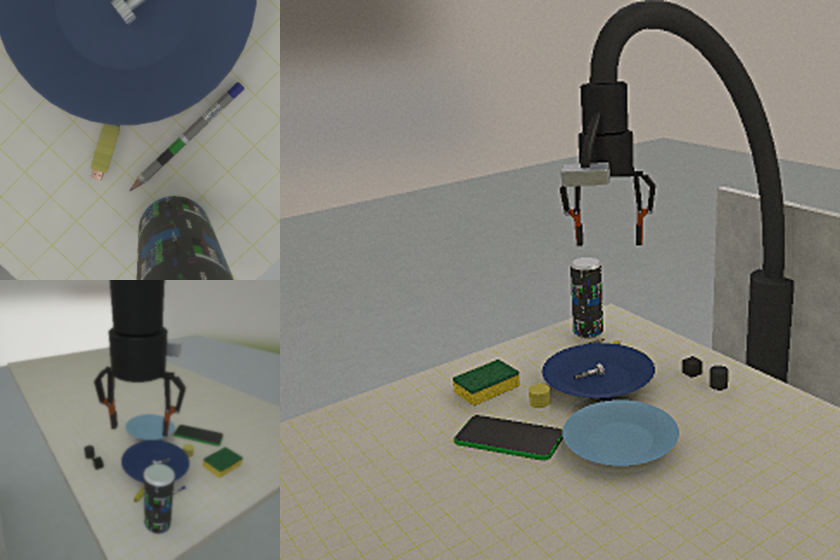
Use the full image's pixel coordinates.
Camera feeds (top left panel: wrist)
Guess how far the can at (177, 274) is from the lens. Answer in millimetres. No need to be exact.
That's 199 mm.
Straight-line distance, the plug at (105, 150) to the pencil at (188, 135)? Answer in millimetres. No need to be exact.
Approximately 60 mm.
So how far away from us is pixel (94, 38) in this picture? Answer in millimetres. No need to be exact.
290 mm, roughly.
Let me know the depth of the plug at (105, 150). Answer in millimetres. No need to be exact.
301 mm from the camera.
Say the depth of the pencil at (188, 135). Answer in millimetres. No need to be exact.
Somewhere near 299 mm.
